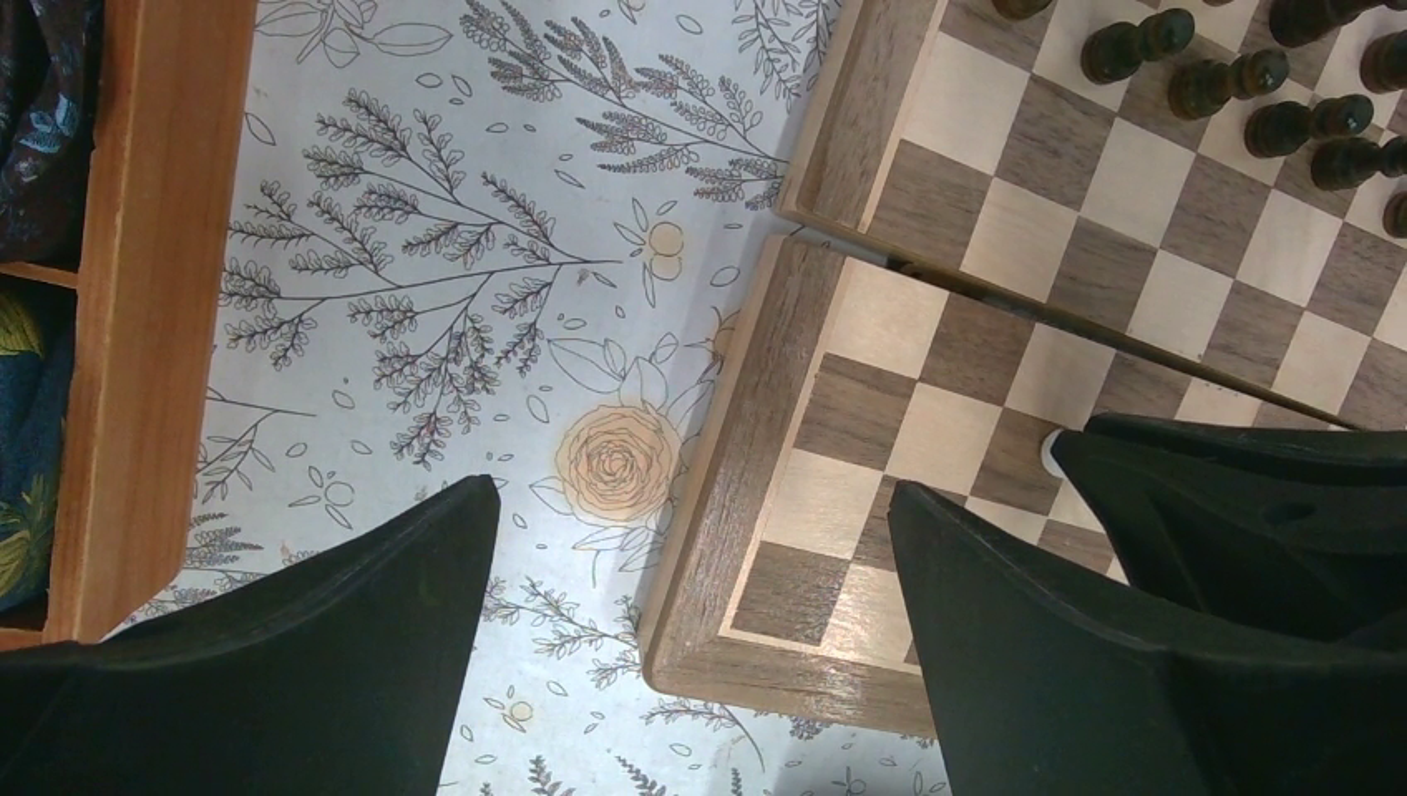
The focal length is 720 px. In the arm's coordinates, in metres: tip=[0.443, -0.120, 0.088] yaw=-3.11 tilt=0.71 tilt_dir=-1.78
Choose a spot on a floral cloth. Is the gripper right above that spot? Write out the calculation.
Floral cloth: pixel (515, 156)
Spot straight below the gripper: (649, 416)
Offset right in the image ≈ -0.038 m
Offset up in the image ≈ 0.078 m
Image right, in the arm's axes = (cos(yaw), sin(yaw)) = (cos(-3.11), sin(-3.11)) = (-1.000, -0.032)
Image up, in the arm's axes = (-sin(yaw), cos(yaw)) = (0.032, -1.000)
Move = offset right × image right + offset up × image up = -0.038 × (-1.000, -0.032) + 0.078 × (0.032, -1.000) = (0.040, -0.077) m
Target = tip + move = (0.443, -0.120) + (0.040, -0.077) = (0.483, -0.197) m
Distance to move = √(0.040² + (-0.077)²) = 0.087 m
Lined up (within 0.02 m)? 0.087 ≥ 0.02, so no
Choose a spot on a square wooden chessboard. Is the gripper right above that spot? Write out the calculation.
Square wooden chessboard: pixel (1027, 178)
Spot straight below the gripper: (649, 416)
Offset right in the image ≈ 0.108 m
Offset up in the image ≈ 0.073 m
Image right, in the arm's axes = (cos(yaw), sin(yaw)) = (cos(-3.11), sin(-3.11)) = (-1.000, -0.032)
Image up, in the arm's axes = (-sin(yaw), cos(yaw)) = (0.032, -1.000)
Move = offset right × image right + offset up × image up = 0.108 × (-1.000, -0.032) + 0.073 × (0.032, -1.000) = (-0.106, -0.076) m
Target = tip + move = (0.443, -0.120) + (-0.106, -0.076) = (0.337, -0.196) m
Distance to move = √((-0.106)² + (-0.076)²) = 0.130 m
Lined up (within 0.02 m)? 0.130 ≥ 0.02, so no
